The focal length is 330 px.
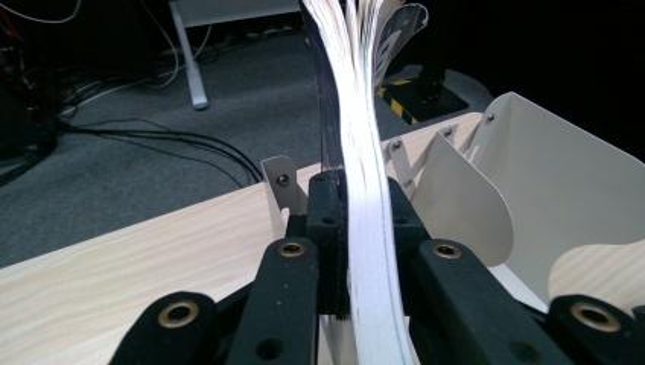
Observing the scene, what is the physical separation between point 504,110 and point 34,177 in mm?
1692

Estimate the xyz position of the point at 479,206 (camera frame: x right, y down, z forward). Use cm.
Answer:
(11.8, 1.8, 24.7)

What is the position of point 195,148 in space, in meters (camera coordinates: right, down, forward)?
(-0.561, -0.151, 1.453)

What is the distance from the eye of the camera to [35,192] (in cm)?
127.7

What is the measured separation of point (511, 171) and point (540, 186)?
28mm

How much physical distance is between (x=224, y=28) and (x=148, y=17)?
49.3 centimetres

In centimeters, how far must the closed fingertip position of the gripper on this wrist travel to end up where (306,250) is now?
4.3

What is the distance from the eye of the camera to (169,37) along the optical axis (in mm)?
1823

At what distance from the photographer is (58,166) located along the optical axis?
4.514 ft

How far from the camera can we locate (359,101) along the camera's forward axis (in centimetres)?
8.2

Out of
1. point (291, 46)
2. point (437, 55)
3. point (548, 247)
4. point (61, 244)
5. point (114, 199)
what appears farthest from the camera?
point (291, 46)

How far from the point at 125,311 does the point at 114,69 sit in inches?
63.17

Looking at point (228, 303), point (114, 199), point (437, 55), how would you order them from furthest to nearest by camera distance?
point (437, 55)
point (114, 199)
point (228, 303)

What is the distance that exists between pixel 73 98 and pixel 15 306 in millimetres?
1766

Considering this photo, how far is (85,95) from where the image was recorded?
173.2 centimetres

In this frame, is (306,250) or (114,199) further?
(114,199)

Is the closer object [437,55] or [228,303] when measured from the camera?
[228,303]

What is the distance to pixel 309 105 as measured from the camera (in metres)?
1.701

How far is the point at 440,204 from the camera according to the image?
0.956 feet

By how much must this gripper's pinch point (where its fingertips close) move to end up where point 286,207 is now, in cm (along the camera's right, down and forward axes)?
(-3.7, 1.2, 13.9)

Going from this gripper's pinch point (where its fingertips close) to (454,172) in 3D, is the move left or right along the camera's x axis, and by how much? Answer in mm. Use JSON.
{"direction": "right", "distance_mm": 95}

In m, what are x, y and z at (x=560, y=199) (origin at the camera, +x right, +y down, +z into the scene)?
(0.198, 0.014, 0.273)

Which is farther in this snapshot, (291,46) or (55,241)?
(291,46)

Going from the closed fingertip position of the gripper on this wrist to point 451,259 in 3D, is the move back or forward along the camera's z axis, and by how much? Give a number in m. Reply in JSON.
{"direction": "back", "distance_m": 0.043}

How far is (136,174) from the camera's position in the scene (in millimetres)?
1345

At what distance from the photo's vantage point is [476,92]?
1.666 meters

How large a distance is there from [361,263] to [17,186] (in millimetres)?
1728
